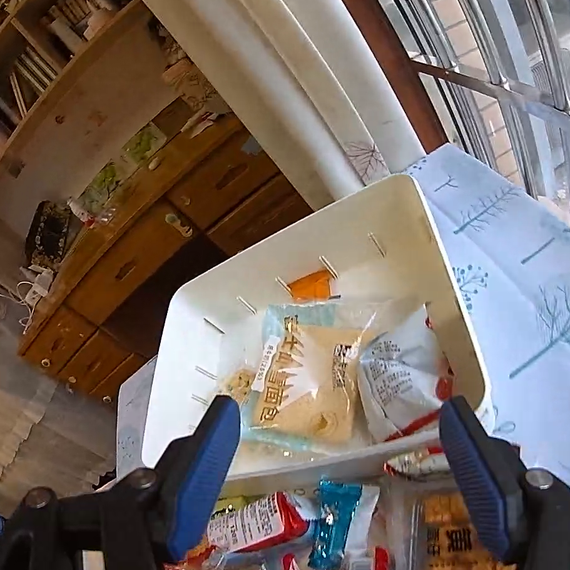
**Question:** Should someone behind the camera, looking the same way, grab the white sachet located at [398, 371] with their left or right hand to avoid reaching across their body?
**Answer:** Right.

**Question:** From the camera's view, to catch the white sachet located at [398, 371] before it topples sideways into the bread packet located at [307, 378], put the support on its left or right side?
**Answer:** Left.

